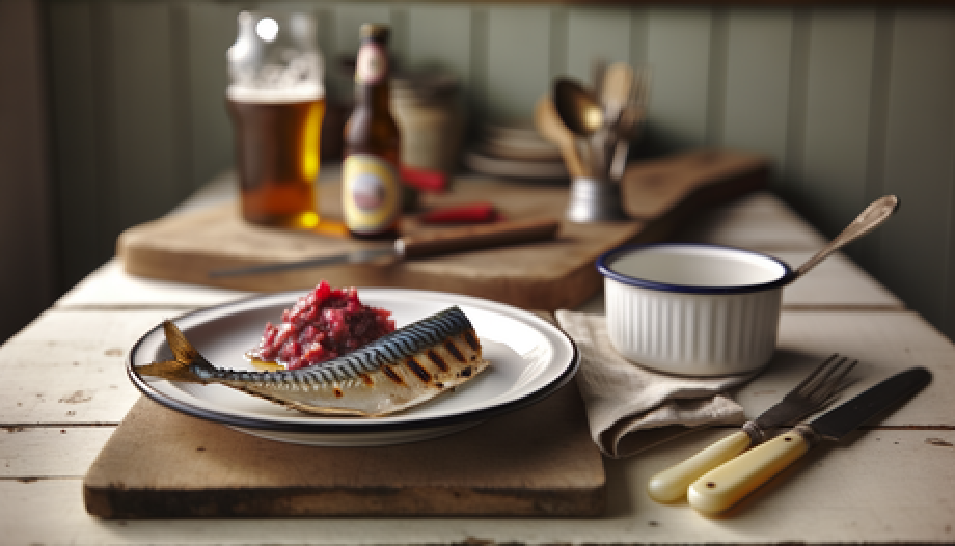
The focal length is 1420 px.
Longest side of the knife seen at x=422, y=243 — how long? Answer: 11.8 inches
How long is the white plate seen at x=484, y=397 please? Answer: 10.9 inches
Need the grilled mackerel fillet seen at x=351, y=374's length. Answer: 8.0 inches
